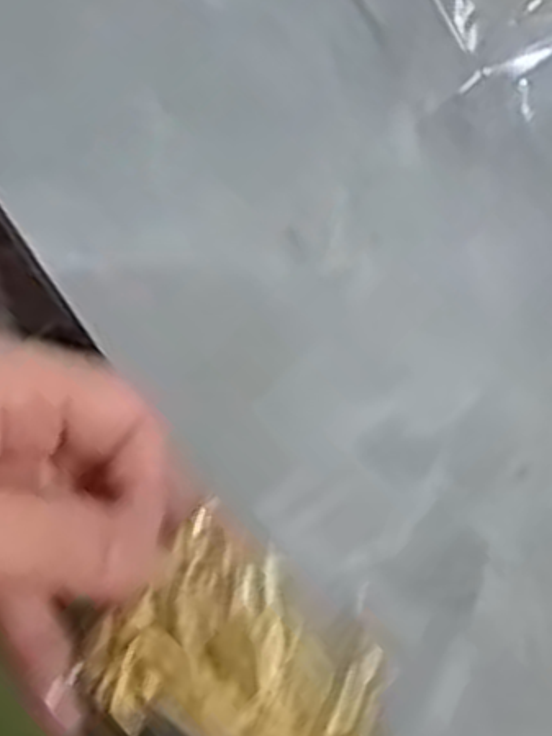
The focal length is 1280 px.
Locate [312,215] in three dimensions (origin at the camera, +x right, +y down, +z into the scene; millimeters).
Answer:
(10, -44, 373)

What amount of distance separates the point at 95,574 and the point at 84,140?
14.6 centimetres

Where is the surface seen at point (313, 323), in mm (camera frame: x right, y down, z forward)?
(11, -13, 368)

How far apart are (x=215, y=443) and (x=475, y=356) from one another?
0.076 m

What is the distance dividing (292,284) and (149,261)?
0.042m

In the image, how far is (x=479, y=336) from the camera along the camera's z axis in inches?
14.18

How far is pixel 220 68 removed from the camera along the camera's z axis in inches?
15.34

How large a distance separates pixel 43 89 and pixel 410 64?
0.114 metres

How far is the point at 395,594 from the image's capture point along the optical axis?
0.348 meters

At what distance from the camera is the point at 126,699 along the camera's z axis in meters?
0.323

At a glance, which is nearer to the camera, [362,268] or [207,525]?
[207,525]

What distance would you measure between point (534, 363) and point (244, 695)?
4.58 inches

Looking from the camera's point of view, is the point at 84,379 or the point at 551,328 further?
the point at 551,328

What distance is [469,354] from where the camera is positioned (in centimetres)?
36.0

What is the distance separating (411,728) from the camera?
0.339 m

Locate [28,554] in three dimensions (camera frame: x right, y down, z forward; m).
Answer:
(-0.054, 0.040, 0.296)

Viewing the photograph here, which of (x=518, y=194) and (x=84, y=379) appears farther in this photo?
(x=518, y=194)

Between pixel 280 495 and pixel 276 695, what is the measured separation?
54mm

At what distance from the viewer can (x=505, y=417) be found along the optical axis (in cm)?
35.5

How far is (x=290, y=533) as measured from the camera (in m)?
0.353

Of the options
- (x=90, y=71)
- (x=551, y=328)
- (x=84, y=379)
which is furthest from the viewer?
(x=90, y=71)

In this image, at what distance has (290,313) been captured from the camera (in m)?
0.369

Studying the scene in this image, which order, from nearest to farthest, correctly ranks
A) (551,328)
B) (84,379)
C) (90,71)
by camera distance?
(84,379)
(551,328)
(90,71)
